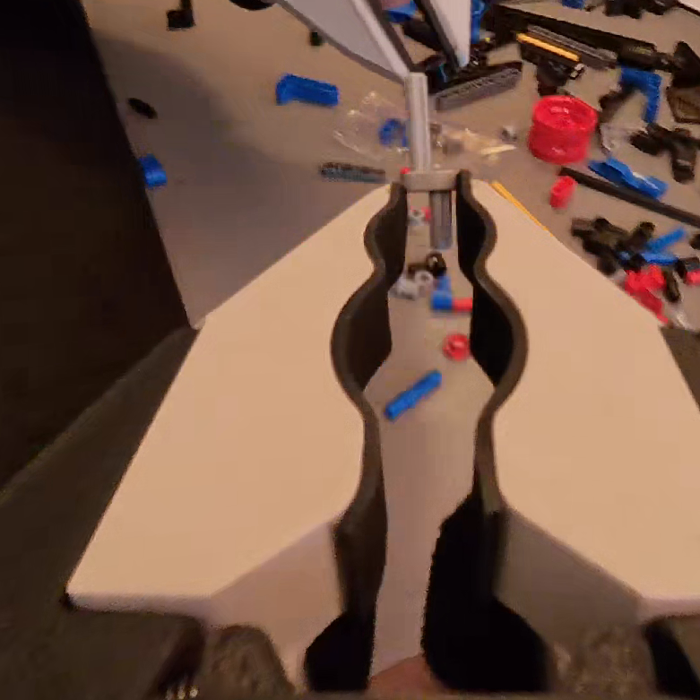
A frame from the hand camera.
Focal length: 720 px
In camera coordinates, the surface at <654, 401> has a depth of 3 inches.
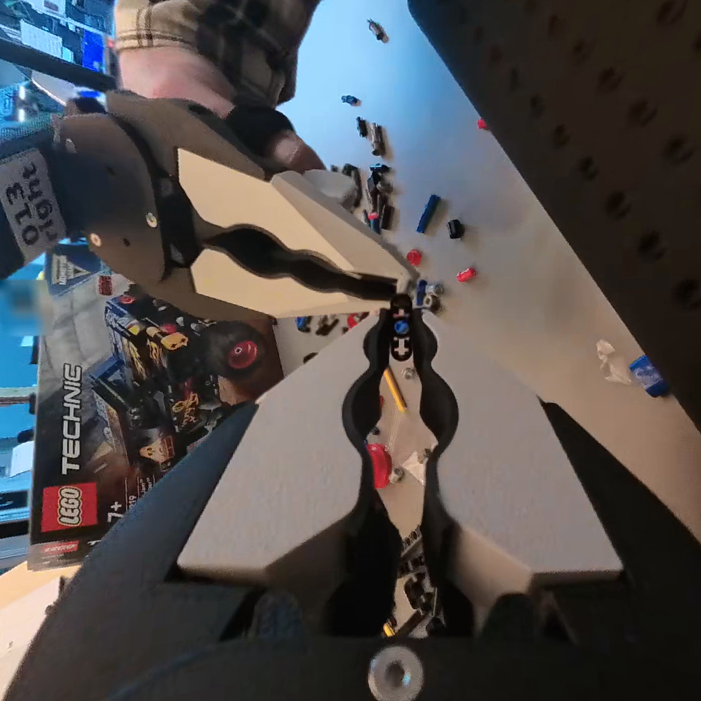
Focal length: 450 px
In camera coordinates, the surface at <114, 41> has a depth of 10 inches.
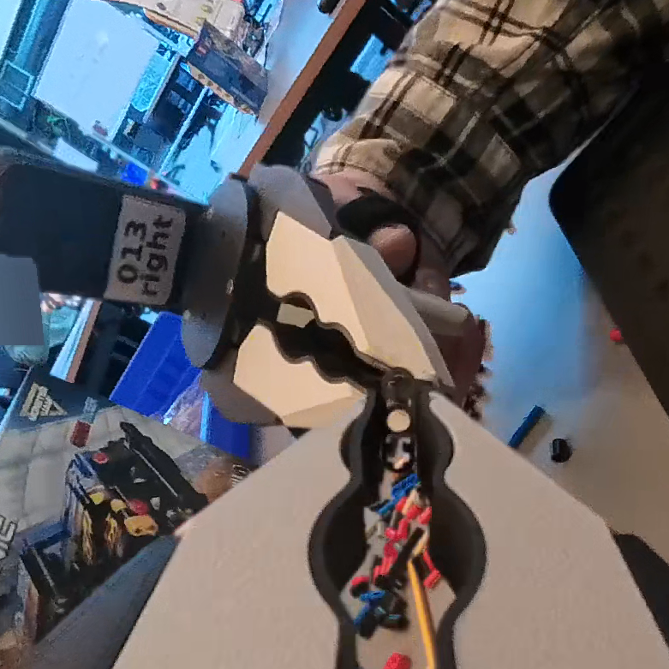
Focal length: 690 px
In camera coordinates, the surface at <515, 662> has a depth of 3 inches.
